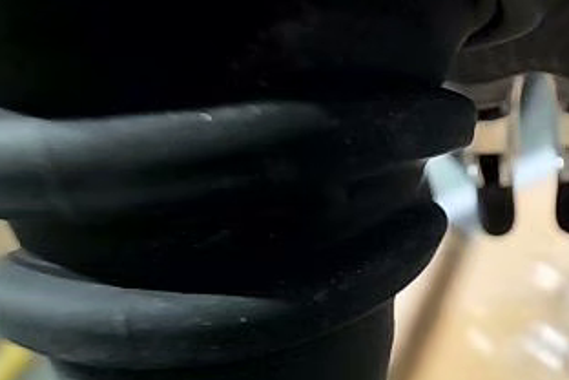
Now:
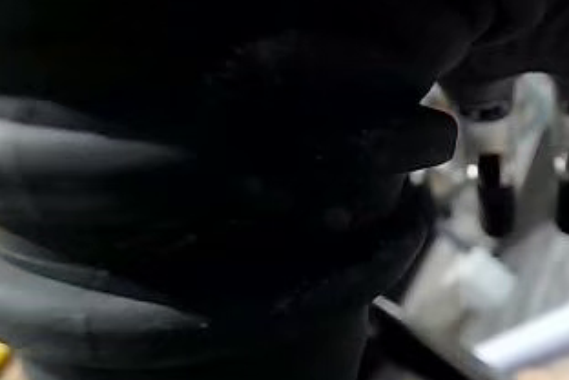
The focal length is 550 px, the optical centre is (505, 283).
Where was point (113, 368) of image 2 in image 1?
on the gripper
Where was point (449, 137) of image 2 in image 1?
on the gripper
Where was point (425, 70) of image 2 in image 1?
on the gripper
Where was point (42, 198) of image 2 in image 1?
on the gripper
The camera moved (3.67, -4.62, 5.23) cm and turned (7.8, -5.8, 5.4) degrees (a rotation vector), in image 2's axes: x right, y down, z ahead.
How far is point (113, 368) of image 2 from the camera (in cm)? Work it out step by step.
Match in image 1: it moves with the camera, so can't triangulate
Depth by eye ≈ 5.9 cm
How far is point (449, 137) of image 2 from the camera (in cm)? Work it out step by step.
Match in image 1: it moves with the camera, so can't triangulate
Depth by eye ≈ 7.1 cm
